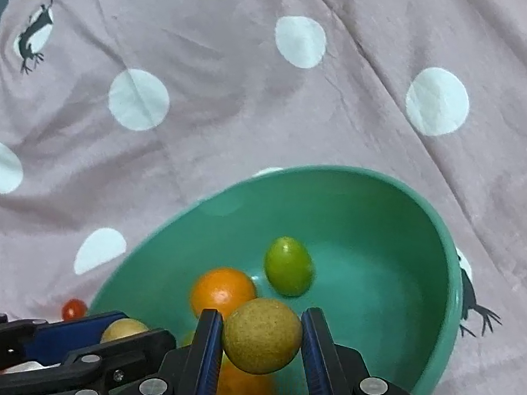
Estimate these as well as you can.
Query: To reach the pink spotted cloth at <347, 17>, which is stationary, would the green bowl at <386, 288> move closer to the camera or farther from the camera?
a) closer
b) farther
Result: b)
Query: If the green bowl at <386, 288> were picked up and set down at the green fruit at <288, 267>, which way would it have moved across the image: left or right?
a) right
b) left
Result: b)
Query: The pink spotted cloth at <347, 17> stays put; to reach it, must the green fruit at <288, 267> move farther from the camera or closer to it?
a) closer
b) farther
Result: b)
